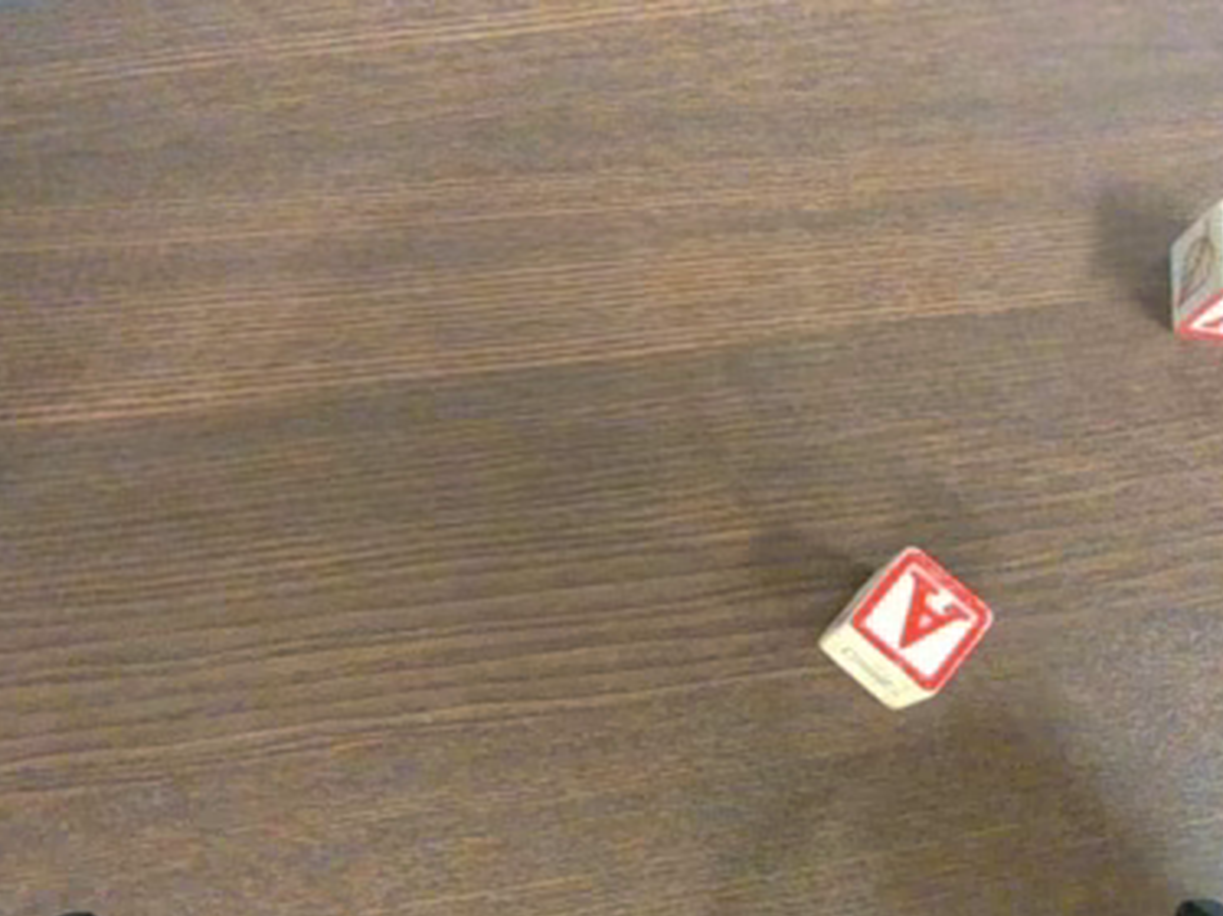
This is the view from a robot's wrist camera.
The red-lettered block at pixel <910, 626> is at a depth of 280 mm.
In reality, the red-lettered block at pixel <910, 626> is 32 mm wide.
